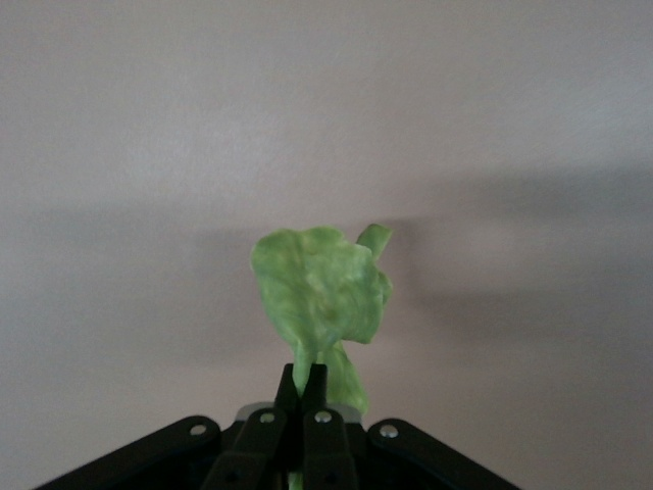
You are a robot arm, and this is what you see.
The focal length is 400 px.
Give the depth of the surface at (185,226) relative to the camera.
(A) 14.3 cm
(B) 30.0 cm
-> (B)
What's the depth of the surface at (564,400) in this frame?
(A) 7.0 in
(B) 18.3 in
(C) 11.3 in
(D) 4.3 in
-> (C)
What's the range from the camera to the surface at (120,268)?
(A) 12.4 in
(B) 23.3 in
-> (A)
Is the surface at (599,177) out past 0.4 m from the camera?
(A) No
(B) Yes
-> (A)
